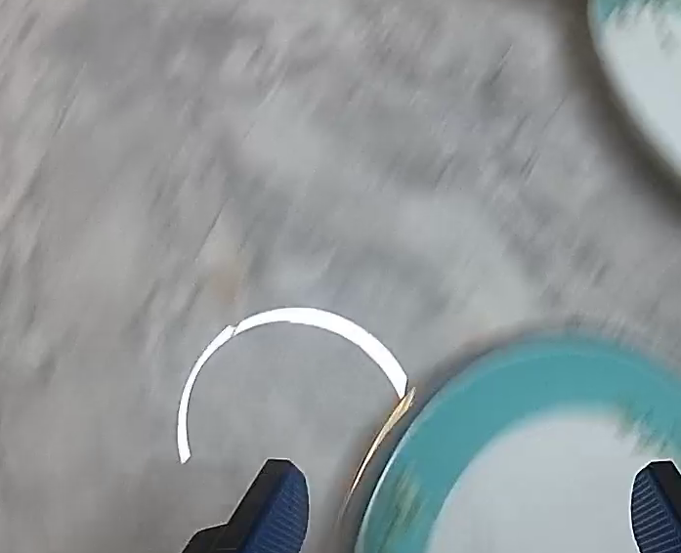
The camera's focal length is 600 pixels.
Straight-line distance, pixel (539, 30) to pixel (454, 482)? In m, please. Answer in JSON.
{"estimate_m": 0.266}
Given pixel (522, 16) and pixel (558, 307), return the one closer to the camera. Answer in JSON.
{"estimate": "pixel (558, 307)"}
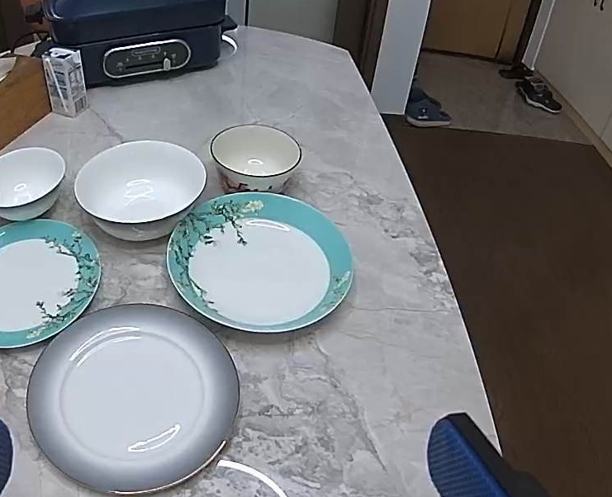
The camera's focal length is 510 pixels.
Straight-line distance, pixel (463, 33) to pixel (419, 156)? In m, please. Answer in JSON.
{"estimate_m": 1.500}
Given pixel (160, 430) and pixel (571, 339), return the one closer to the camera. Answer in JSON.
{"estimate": "pixel (160, 430)"}
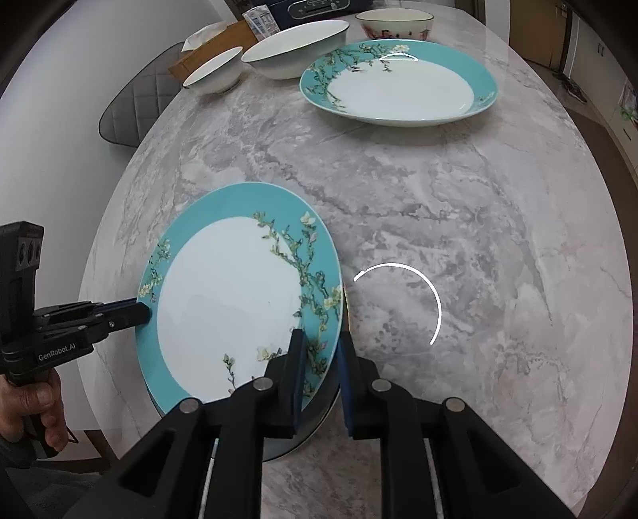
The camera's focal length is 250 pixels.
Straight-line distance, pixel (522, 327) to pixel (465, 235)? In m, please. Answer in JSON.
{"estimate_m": 0.072}
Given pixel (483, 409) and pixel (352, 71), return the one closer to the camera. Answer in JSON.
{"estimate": "pixel (483, 409)"}
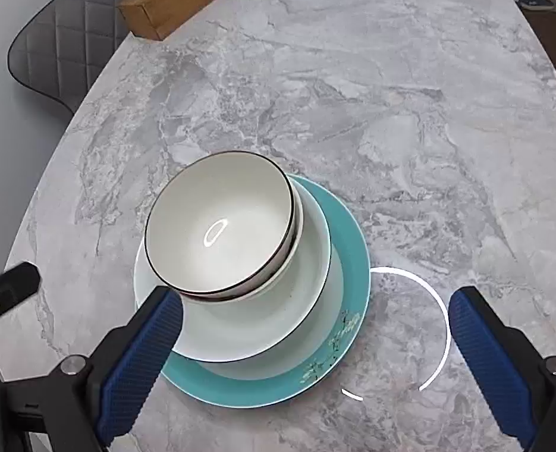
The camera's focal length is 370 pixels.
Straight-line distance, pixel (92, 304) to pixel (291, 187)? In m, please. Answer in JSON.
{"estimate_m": 0.278}
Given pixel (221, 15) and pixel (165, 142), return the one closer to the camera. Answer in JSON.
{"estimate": "pixel (165, 142)"}
